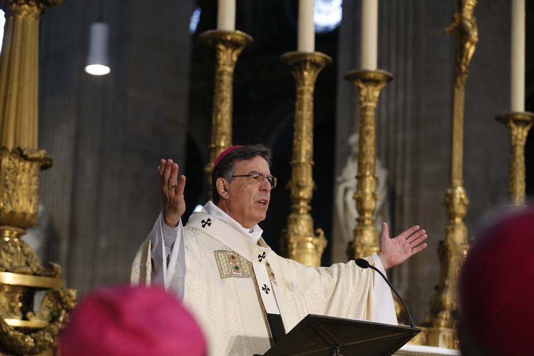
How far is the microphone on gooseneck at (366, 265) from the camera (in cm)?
625.4
